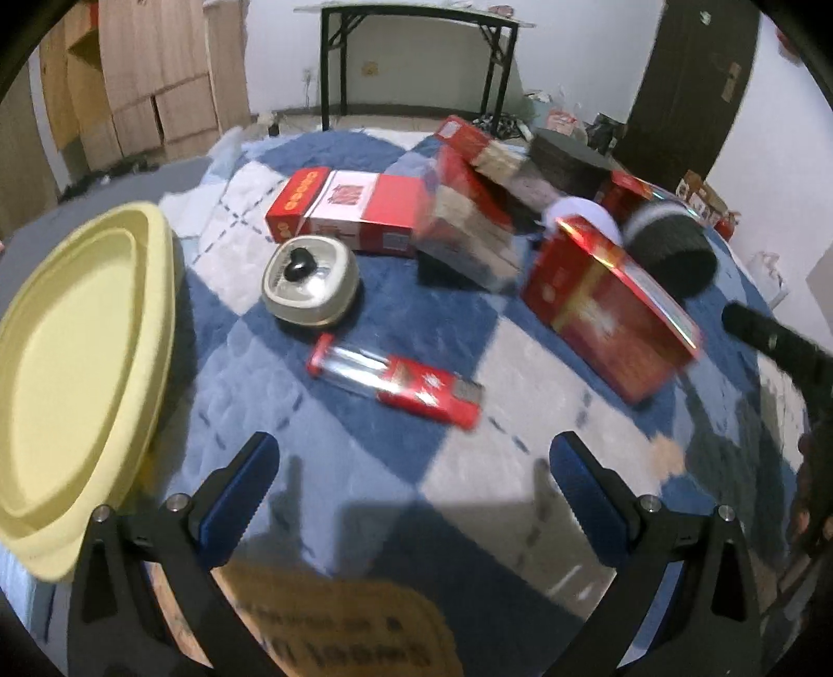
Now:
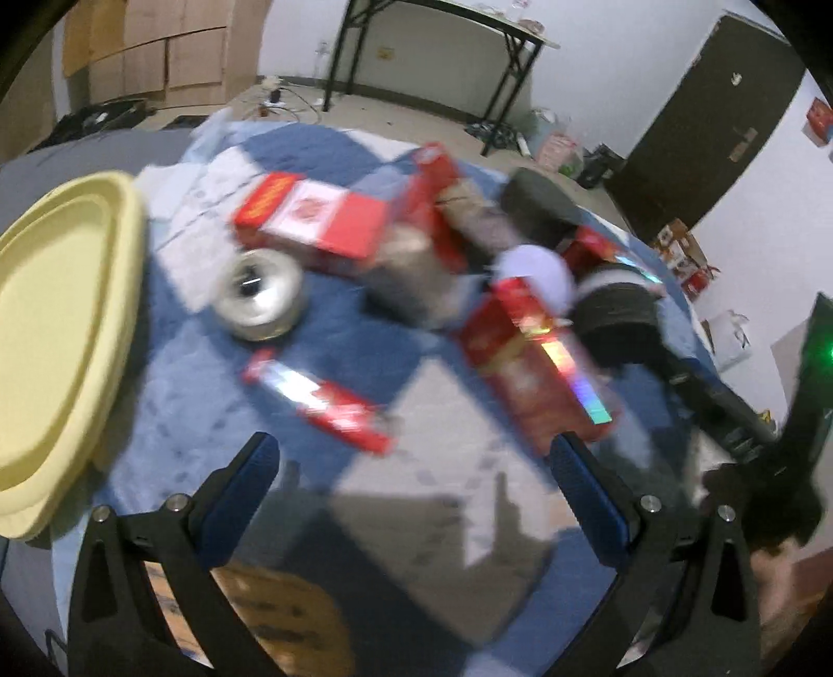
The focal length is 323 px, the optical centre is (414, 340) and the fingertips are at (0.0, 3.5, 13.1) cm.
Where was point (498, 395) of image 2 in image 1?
[575, 347]
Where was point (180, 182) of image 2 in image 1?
[203, 201]
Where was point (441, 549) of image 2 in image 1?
[550, 522]
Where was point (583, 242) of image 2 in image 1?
[621, 185]
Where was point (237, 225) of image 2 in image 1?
[274, 222]
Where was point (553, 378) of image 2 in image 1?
[633, 308]
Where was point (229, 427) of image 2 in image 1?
[293, 425]
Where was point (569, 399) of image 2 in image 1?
[656, 326]
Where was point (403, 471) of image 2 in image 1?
[497, 442]
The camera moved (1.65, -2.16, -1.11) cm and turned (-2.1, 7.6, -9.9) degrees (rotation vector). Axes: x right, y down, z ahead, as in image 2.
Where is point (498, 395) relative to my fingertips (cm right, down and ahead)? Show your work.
In image 1: (575, 347)
Lens distortion: small
With the camera's turn undone = (575, 347) rotated by (2.1, -7.6, 9.9) degrees = (522, 358)
Shift in y = 358 - 395 = -37 px
Pixels from centre = 358 - 340 = 18 px
Depth = (focal length · move down - pixels from centre · move ahead) / shift = (323 · (-2.16) - 18 · (-1.11)) / (-37) = (-697.68 - (-19.98)) / (-37) = -677.7 / (-37) = 18.3 cm
Right of the camera ≈ 4.9 cm
Down from the camera ≈ 3.2 cm
From the fingertips = (right, down, depth) - fingertips = (4.9, 3.2, 18.3) - (0.0, 3.5, 13.1) = (4.9, -0.3, 5.2) cm
Would closing now pinch that exact spot? no
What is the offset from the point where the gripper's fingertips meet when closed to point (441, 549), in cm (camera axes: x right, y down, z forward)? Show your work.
In image 1: (550, 522)
Lens distortion: large, but it mostly cancels out here
With the camera's turn undone = (550, 522) rotated by (2.1, -7.6, 9.9) degrees = (470, 516)
Shift in y = 516 - 549 = -33 px
Pixels from centre = 516 - 340 = 176 px
Depth = (focal length · move down - pixels from centre · move ahead) / shift = (323 · (-2.16) - 176 · (-1.11)) / (-33) = (-697.68 - (-195.36)) / (-33) = -502.32 / (-33) = 15.2 cm
Right of the camera ≈ 1.5 cm
Down from the camera ≈ 11.6 cm
From the fingertips = (right, down, depth) - fingertips = (1.5, 11.6, 15.2) - (0.0, 3.5, 13.1) = (1.5, 8.1, 2.1) cm
Would closing now pinch that exact spot? no
